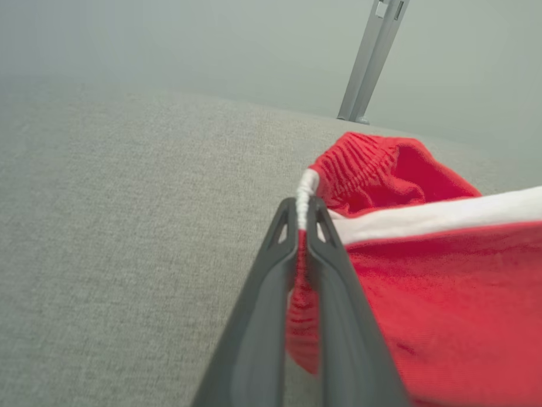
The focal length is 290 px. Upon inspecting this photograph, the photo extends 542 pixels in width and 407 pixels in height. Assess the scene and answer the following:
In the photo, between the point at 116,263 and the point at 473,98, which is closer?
the point at 116,263

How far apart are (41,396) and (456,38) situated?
0.763 metres

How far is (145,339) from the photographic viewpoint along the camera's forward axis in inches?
5.69

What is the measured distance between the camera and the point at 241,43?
0.565 m

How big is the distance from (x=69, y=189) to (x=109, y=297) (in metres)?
0.092

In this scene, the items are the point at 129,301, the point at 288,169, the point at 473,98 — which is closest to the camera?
the point at 129,301

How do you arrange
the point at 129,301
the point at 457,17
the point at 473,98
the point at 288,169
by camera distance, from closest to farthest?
the point at 129,301, the point at 288,169, the point at 457,17, the point at 473,98

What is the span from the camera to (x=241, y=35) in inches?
21.78

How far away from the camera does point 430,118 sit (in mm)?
667

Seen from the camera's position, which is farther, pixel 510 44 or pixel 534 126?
pixel 534 126

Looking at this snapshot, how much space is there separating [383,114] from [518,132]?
0.365 metres

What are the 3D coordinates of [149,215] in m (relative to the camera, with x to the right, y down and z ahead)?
(-0.080, 0.008, 0.196)

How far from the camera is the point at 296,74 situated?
60.9 centimetres

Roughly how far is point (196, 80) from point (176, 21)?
0.377 feet

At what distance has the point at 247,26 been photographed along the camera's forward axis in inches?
21.33

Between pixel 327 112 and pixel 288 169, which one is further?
pixel 327 112

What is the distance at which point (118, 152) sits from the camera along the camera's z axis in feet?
0.782

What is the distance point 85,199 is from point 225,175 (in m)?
0.097

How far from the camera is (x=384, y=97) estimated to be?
64.1 centimetres

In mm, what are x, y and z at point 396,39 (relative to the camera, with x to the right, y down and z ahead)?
(256, -335, 551)

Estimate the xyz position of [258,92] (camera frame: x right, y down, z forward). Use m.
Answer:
(-0.026, -0.248, 0.639)

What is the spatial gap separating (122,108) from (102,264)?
0.184 m

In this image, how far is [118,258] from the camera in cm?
17.1
